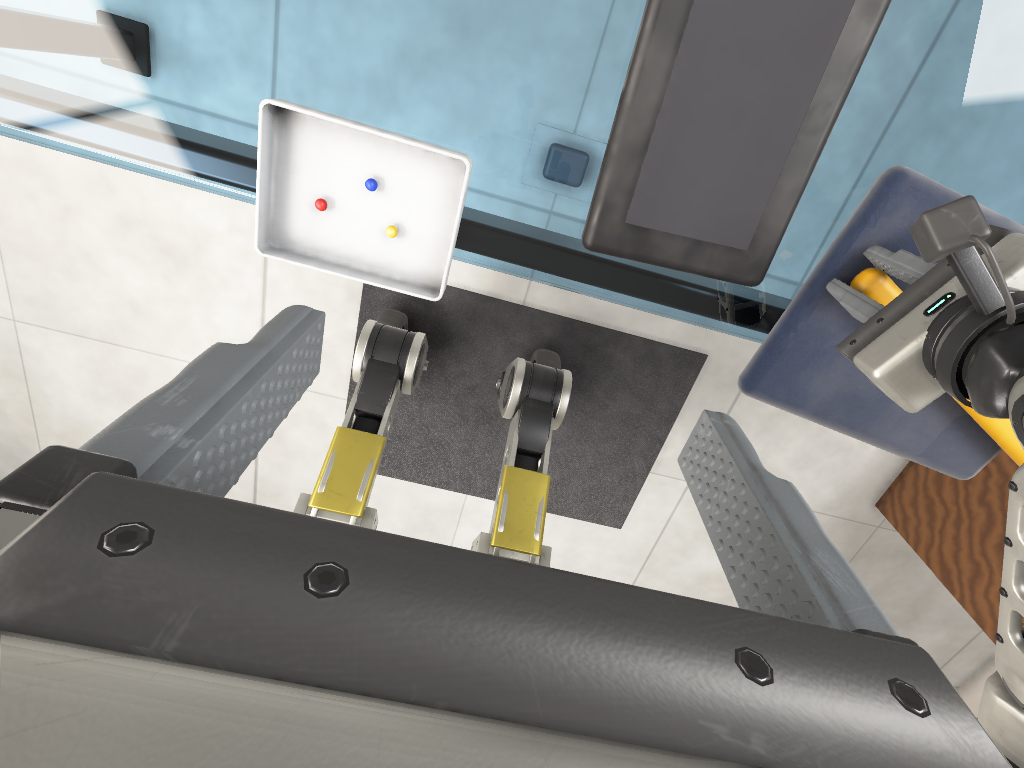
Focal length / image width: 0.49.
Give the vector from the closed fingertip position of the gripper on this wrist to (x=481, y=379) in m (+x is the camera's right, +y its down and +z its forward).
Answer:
(-0.078, -0.013, 1.175)

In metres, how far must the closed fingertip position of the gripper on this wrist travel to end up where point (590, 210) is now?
0.311

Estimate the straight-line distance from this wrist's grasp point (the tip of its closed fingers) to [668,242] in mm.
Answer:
322

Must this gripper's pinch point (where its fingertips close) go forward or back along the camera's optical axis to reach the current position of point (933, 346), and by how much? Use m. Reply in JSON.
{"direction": "forward", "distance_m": 0.155}

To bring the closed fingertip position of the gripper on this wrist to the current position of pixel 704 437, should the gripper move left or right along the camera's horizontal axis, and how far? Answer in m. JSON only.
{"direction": "right", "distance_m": 0.055}

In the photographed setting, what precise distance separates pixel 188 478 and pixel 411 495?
1.491m

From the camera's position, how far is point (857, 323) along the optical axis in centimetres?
45.2

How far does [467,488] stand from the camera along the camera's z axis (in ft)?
4.913

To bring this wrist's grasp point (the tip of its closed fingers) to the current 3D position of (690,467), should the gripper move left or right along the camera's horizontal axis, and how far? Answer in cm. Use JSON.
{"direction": "right", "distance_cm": 5.2}

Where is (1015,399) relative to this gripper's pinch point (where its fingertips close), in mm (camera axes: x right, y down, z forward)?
(249, 6, 104)

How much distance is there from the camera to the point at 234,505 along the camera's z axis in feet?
0.201

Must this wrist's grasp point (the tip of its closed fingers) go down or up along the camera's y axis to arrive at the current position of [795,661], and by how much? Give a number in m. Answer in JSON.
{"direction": "down", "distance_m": 0.032}

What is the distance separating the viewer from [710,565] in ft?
5.347

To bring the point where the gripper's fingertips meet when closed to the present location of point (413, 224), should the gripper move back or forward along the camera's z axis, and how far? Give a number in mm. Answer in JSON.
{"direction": "forward", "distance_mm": 289}

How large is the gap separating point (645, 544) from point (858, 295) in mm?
1327

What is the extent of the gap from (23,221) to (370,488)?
1.150 metres

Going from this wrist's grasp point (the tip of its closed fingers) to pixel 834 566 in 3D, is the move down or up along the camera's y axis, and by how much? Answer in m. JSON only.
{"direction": "down", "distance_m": 0.034}

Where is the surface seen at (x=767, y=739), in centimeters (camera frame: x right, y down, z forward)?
(2.6, 3.7, 5.4)

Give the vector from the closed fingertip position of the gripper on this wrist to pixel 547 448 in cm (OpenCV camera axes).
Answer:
(5.2, 9.3, 61.3)

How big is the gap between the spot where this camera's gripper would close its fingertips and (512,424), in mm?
660
